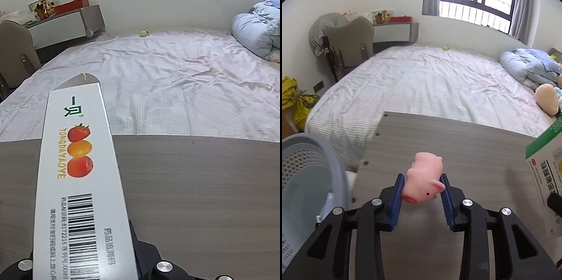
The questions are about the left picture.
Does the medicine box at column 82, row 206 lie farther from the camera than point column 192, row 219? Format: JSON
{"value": false}
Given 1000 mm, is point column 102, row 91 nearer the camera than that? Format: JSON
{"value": true}
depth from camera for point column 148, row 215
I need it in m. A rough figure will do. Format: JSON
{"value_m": 0.19}
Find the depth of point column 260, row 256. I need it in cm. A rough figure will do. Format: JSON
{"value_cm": 14}
